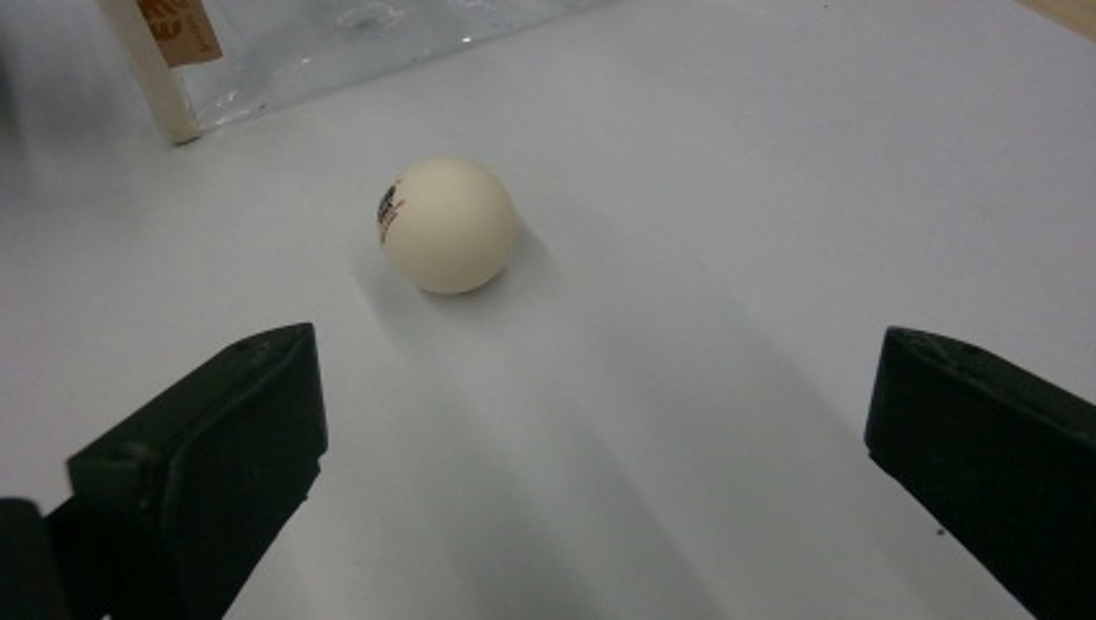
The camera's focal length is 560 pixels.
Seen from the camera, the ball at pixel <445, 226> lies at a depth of 14.8 cm.
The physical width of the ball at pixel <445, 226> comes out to 3.8 cm.
